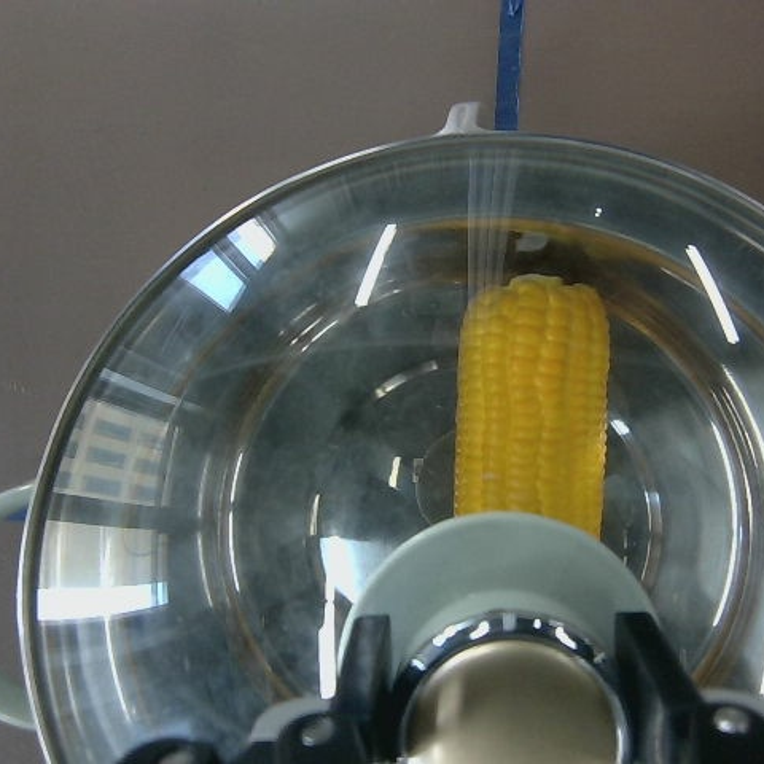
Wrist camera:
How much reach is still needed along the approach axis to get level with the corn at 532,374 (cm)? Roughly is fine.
7 centimeters

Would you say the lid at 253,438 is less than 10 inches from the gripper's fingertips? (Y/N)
Y

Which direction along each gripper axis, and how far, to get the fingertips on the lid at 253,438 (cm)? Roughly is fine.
Left 8 centimeters, up 3 centimeters and forward 9 centimeters

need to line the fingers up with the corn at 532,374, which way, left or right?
Right

